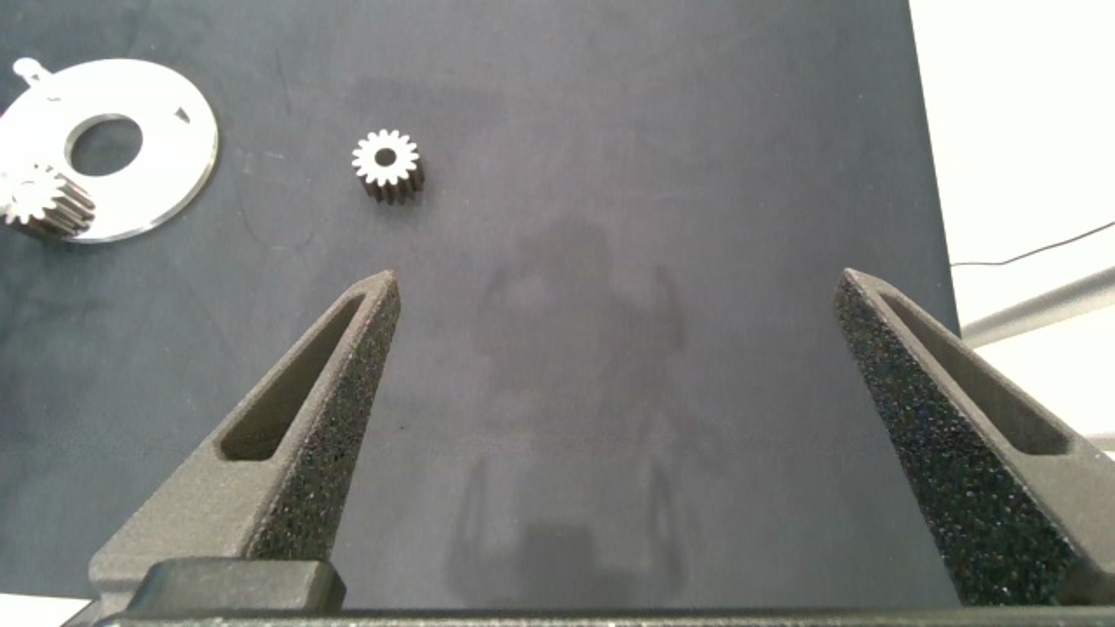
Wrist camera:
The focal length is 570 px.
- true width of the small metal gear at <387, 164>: 4.0 cm.
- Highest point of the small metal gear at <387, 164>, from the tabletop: 2.7 cm.
